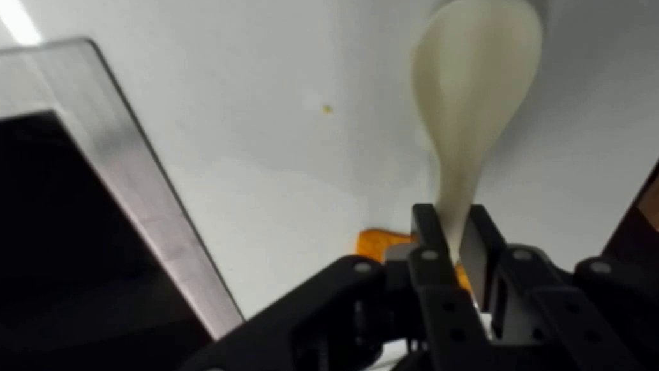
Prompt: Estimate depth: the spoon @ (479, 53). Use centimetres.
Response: 11.9

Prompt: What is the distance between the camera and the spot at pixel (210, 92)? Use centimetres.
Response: 13.5

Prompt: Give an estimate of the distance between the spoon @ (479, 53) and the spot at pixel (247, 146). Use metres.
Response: 0.076

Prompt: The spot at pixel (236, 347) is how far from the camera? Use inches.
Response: 3.7

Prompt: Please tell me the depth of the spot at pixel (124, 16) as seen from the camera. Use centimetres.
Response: 11.5

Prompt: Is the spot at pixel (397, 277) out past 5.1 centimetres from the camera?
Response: Yep

